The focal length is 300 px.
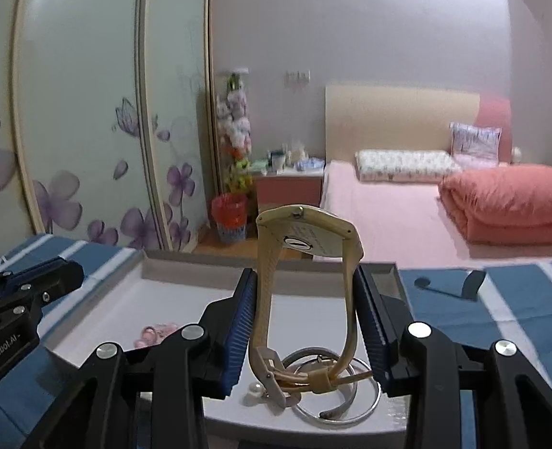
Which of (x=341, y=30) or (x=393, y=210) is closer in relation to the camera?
(x=393, y=210)

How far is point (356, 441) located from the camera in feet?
0.480

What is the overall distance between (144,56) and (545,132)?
2.939 meters

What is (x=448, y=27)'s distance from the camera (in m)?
1.533

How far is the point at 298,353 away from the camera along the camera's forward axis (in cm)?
23.3

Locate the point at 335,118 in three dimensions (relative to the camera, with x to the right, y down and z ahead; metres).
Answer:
(0.405, -0.733, 1.949)

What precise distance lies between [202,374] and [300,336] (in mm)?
219

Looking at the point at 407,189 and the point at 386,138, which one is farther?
the point at 386,138

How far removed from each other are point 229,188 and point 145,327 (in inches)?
76.01

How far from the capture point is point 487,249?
89.3cm

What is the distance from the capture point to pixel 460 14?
1.461m

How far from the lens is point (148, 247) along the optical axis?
1534 millimetres

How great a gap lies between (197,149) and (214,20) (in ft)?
3.424

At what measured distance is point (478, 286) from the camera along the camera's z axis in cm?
29.5

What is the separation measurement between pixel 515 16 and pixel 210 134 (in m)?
2.696

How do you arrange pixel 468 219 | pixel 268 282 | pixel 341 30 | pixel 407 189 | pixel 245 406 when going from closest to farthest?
pixel 268 282, pixel 245 406, pixel 468 219, pixel 407 189, pixel 341 30

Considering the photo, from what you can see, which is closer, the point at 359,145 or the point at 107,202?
the point at 107,202

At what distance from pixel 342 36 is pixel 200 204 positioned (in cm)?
158.6

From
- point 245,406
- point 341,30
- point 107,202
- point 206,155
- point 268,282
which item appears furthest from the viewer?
point 206,155

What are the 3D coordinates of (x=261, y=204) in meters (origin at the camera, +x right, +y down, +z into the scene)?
(-0.098, -0.134, 2.011)

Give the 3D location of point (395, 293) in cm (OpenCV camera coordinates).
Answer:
(12.5, 7.5, 29.2)

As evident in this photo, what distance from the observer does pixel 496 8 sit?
134.0 centimetres

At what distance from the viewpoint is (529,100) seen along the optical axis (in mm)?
1554
